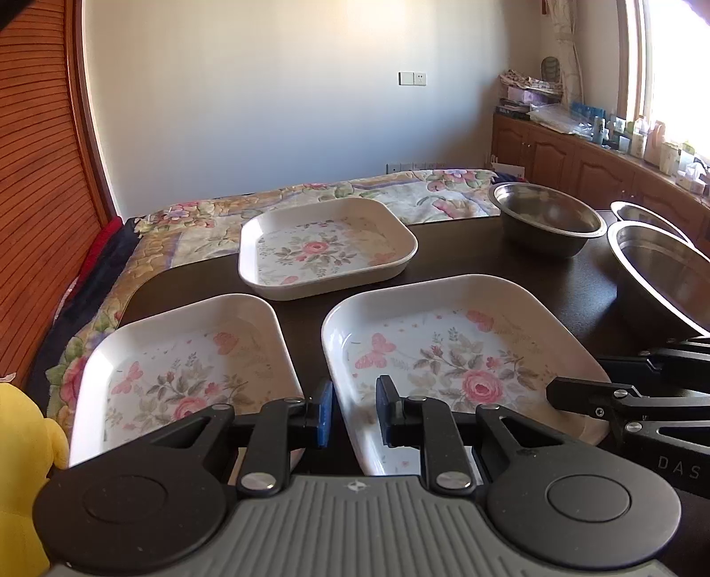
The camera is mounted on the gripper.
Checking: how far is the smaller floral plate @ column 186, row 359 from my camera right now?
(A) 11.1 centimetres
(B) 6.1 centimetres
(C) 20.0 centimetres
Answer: (C)
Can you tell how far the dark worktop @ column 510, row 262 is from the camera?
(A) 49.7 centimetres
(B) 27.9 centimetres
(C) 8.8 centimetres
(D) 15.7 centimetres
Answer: (B)
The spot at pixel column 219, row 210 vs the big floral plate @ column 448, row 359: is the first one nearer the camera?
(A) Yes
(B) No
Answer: (B)
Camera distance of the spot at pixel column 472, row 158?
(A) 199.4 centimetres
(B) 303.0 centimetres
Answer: (A)
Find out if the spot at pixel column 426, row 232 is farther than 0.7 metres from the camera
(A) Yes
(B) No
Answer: (B)
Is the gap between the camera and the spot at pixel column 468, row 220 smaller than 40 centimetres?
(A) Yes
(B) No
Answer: (A)
